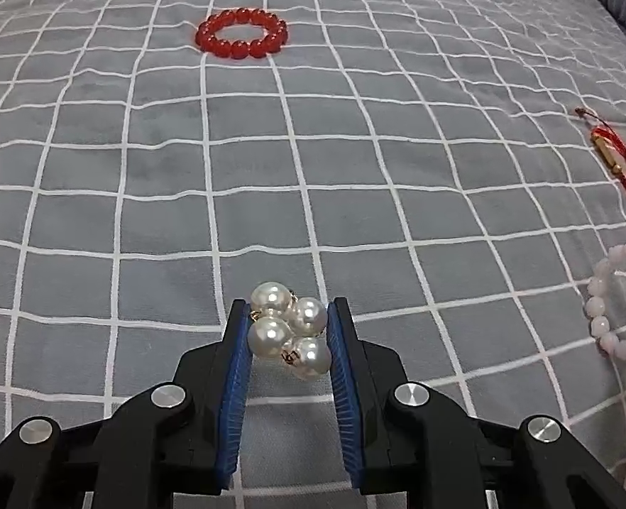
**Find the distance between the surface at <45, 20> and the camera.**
That's 29.2 cm.

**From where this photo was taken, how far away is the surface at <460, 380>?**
Roughly 17.8 cm from the viewpoint.

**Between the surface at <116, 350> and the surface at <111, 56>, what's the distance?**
They're about 22.2 cm apart.

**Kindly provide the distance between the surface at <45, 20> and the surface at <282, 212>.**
Somewhere around 29.5 cm.

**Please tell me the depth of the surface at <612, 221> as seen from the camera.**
About 26.0 cm from the camera.

